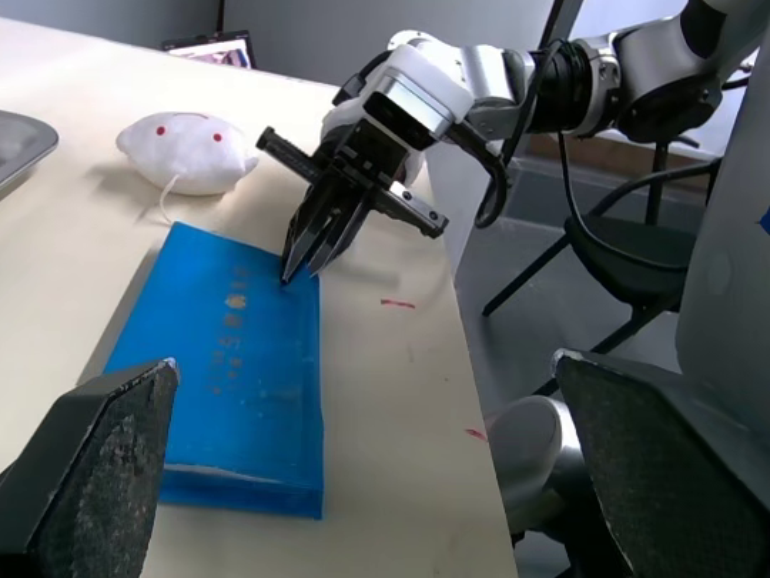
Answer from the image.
Set the gripper width for the white plush charm: how wide is it?
A. 0.052 m
B. 0.077 m

A

camera to the white plush charm distance pls
A. 1.641 m
B. 0.987 m
C. 0.594 m
D. 0.357 m

D

